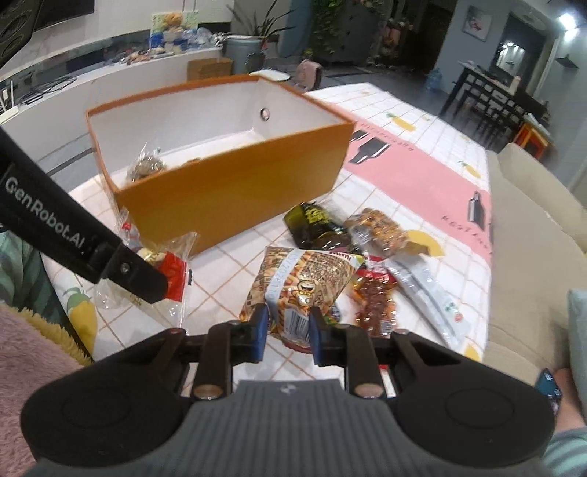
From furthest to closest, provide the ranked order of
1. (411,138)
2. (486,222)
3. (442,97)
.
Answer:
(442,97)
(411,138)
(486,222)

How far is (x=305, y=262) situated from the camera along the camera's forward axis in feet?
0.502

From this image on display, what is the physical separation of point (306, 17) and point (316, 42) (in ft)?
1.164

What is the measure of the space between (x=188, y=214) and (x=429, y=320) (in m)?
0.281

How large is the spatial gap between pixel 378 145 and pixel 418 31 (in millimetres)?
5514

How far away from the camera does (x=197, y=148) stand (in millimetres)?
419

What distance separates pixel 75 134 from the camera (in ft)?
3.474

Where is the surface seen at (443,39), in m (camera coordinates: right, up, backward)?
(2.695, 3.687, -3.233)

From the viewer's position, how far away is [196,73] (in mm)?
1401

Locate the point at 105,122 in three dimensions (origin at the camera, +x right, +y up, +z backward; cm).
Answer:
(-25.0, 17.0, -28.1)

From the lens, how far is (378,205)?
40.9cm

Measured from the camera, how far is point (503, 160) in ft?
2.692

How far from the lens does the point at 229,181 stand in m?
0.247

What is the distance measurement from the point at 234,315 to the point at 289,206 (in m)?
0.164

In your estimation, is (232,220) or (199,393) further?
(232,220)

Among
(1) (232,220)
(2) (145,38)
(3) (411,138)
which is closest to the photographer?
(1) (232,220)

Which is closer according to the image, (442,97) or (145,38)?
(145,38)

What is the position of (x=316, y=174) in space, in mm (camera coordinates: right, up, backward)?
(34, 94, -345)

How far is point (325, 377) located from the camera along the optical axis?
229 mm

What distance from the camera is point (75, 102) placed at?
37.16 inches

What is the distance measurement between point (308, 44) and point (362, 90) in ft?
7.781

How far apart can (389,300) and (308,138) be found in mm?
196

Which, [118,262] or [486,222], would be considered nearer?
[118,262]
